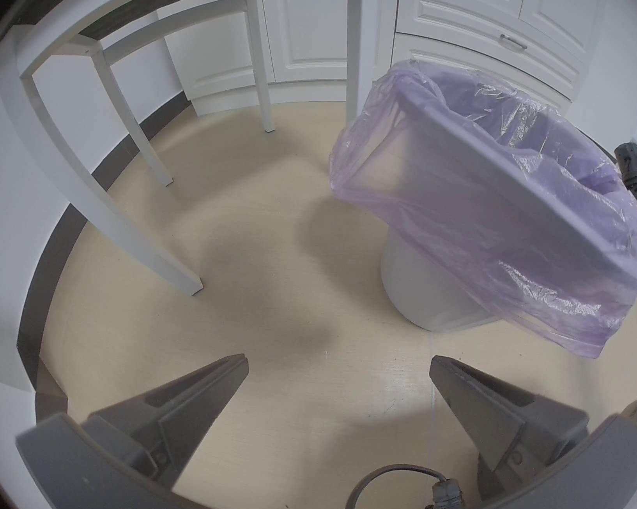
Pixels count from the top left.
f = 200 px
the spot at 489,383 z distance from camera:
5cm
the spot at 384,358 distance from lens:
23cm
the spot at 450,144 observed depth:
6cm
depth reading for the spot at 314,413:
21cm
